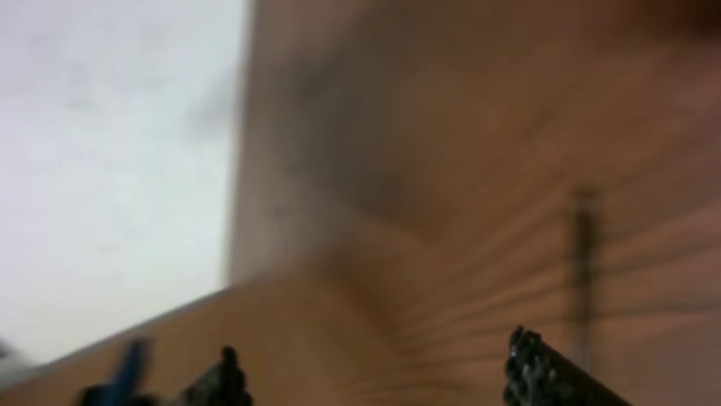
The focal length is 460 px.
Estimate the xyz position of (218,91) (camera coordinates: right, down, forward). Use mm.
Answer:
(-143, -112, 465)

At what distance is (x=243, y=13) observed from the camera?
1.304 ft

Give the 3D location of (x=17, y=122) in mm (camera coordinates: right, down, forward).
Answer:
(-284, -67, 379)

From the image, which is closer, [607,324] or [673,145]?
[673,145]

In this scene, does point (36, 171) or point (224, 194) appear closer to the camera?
point (36, 171)

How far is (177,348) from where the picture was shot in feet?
2.928

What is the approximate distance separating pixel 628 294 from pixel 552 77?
92mm

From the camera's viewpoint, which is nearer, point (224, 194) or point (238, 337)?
point (224, 194)

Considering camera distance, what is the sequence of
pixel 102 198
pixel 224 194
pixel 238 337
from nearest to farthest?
pixel 102 198
pixel 224 194
pixel 238 337

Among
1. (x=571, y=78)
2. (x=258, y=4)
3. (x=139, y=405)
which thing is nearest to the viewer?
(x=571, y=78)

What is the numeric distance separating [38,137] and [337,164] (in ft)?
0.892

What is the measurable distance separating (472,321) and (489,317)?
1.8cm

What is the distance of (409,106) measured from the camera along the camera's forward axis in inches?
10.29

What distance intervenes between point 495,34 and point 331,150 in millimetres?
180

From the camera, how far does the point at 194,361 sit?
0.889 meters

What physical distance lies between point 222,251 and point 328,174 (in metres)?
0.505

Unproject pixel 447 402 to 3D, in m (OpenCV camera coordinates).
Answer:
(0.063, 0.145, 0.328)

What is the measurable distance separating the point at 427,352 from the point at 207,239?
1.703ft

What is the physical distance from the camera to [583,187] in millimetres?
184

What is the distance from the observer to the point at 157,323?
2.964 feet

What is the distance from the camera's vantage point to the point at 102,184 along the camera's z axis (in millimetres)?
502

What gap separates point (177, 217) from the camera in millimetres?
641

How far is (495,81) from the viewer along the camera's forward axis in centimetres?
20.5
